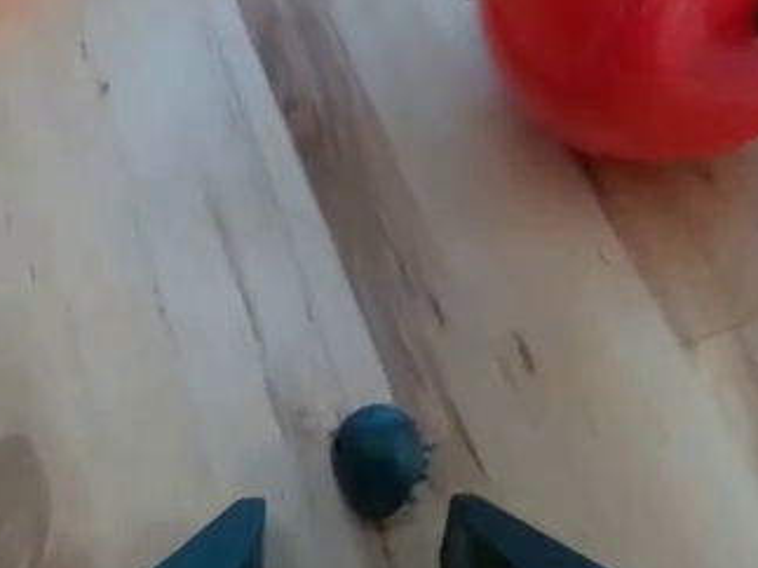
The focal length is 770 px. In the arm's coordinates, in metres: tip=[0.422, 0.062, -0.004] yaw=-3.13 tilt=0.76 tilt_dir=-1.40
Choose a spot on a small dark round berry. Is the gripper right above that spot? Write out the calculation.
Small dark round berry: pixel (379, 454)
Spot straight below the gripper: (377, 538)
Gap right in the picture ~ 0.001 m
Gap up in the picture ~ 0.012 m
Picture right, in the arm's axes = (cos(yaw), sin(yaw)) = (cos(-3.13), sin(-3.13)) = (-1.000, -0.012)
Picture up, in the arm's axes = (-sin(yaw), cos(yaw)) = (0.012, -1.000)
Move = gap right * picture right + gap up * picture up = 0.001 * (-1.000, -0.012) + 0.012 * (0.012, -1.000) = (-0.001, -0.012) m
New position = tip + move = (0.422, 0.062) + (-0.001, -0.012) = (0.421, 0.050) m
Length of the move = sqrt((-0.001)**2 + (-0.012)**2) = 0.012 m
Lined up (within 0.02 m)? 0.012 < 0.02, so yes
